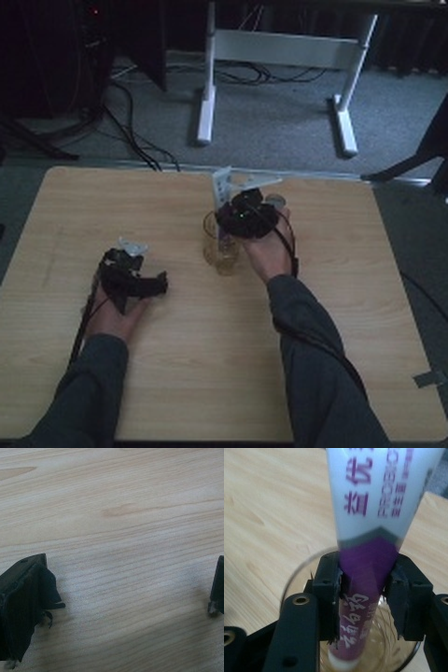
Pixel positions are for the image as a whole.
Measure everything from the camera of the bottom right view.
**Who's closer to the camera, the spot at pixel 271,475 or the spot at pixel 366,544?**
The spot at pixel 366,544

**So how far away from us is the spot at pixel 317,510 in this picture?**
29.5 centimeters

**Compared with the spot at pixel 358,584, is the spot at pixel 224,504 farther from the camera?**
Yes

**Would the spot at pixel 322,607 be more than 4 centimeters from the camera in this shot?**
Yes

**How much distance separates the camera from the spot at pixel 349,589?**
9.0 centimeters

